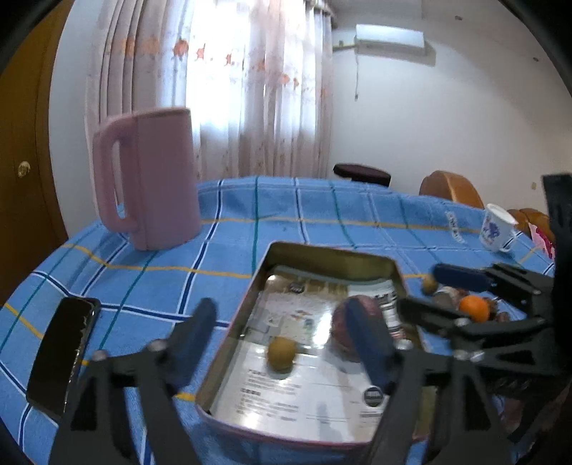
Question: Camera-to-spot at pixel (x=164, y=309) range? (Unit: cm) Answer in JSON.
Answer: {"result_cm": 20.0}

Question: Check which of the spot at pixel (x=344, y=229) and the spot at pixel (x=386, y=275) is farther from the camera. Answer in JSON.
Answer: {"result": "spot at pixel (x=344, y=229)"}

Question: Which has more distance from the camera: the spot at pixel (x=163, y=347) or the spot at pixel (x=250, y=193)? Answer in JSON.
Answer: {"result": "spot at pixel (x=250, y=193)"}

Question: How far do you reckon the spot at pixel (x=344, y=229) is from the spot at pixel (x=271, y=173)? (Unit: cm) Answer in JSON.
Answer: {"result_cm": 127.8}

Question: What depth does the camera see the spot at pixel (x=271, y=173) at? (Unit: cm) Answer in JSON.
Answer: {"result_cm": 154.5}

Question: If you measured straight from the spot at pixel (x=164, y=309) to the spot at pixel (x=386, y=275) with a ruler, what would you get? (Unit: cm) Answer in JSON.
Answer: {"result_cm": 25.4}

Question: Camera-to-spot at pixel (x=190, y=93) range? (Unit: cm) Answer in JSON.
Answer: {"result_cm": 80.4}

